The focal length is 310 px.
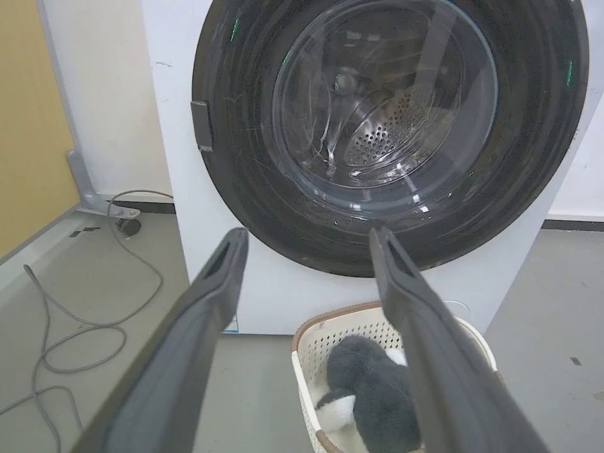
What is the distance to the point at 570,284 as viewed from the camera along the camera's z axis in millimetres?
855

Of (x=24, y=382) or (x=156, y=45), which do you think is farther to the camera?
(x=24, y=382)

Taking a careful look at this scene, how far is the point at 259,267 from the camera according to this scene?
1.832ft

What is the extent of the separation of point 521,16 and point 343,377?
0.56 m

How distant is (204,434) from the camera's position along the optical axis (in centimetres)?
51.9

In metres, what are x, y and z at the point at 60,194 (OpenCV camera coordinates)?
(-0.733, -0.098, 0.942)

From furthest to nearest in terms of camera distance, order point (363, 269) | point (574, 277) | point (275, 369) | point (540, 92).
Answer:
point (574, 277) > point (275, 369) > point (363, 269) > point (540, 92)

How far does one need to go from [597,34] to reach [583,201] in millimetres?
971

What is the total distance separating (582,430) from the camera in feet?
1.71

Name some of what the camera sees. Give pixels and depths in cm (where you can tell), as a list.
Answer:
- cream perforated basket (318, 353): 57.7 cm
- washing machine (178, 189)

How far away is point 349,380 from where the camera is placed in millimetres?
512

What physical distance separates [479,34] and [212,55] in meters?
0.33

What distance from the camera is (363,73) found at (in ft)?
1.41

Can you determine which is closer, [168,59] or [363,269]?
[168,59]

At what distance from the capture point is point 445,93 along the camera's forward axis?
43.3cm

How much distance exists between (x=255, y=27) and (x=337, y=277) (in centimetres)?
40.7

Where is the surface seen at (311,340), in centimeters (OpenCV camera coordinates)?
(1.7, 20.2, 54.7)

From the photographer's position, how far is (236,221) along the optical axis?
505 millimetres
